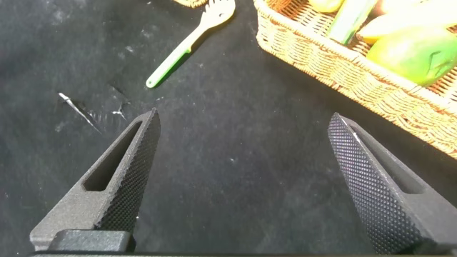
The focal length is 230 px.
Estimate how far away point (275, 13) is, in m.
0.247
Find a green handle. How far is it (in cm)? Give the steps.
Location: (183, 49)
Endpoints: (146, 86), (202, 30)
Span in pixels = √((202 − 146)² + (86 − 30)²) = 79 px
True span ≈ 11.3 cm
Depth = focal length × true span / span in pixels = 230 × 11.3 / 79 = 32.9 cm
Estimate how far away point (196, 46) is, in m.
0.335
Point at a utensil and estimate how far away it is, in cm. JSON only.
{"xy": [215, 20], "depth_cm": 33.5}
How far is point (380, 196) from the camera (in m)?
0.085
